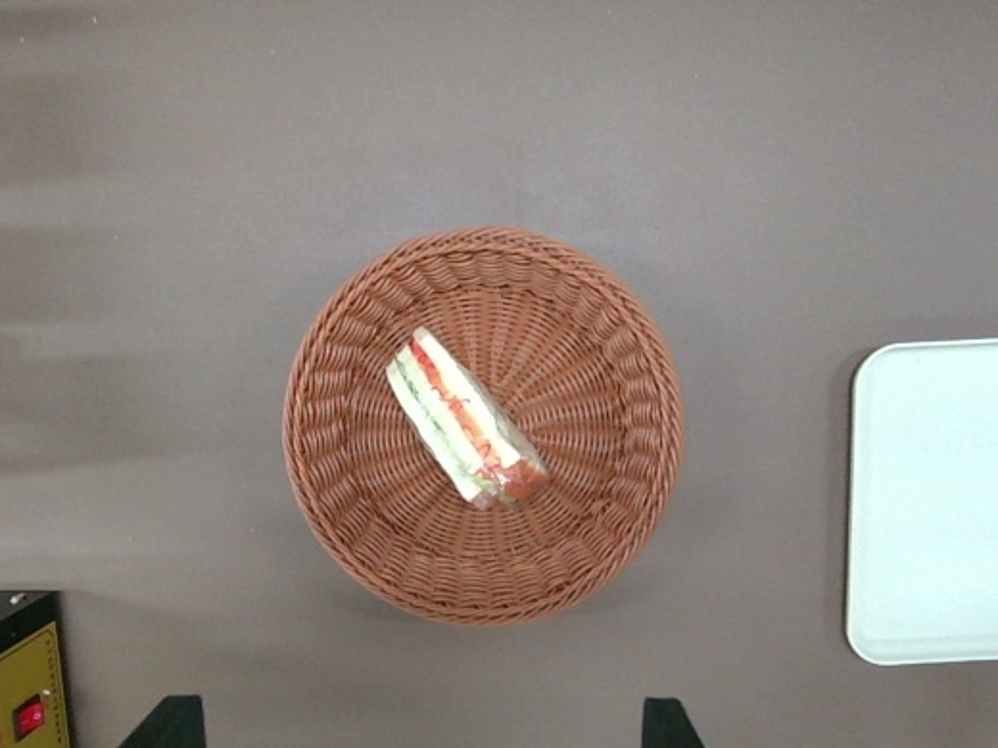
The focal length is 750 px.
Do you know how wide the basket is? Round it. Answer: Best guess: 29 cm.
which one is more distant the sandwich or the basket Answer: The basket, it's more distant.
